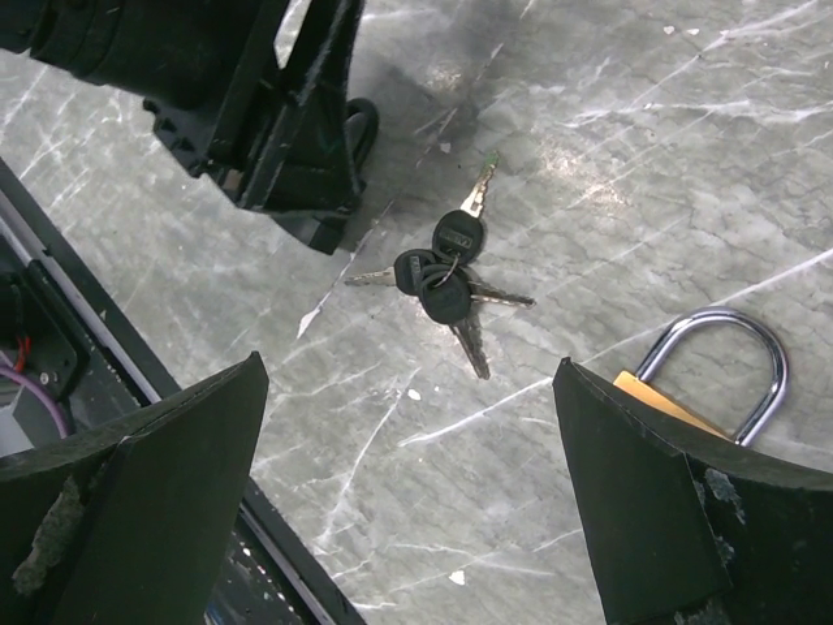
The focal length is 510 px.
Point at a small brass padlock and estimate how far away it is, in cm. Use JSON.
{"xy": [638, 383], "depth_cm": 23.5}
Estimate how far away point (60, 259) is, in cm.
44.4
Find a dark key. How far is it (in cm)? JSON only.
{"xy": [458, 233], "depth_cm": 28.0}
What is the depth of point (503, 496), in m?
0.277
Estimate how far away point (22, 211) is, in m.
0.464
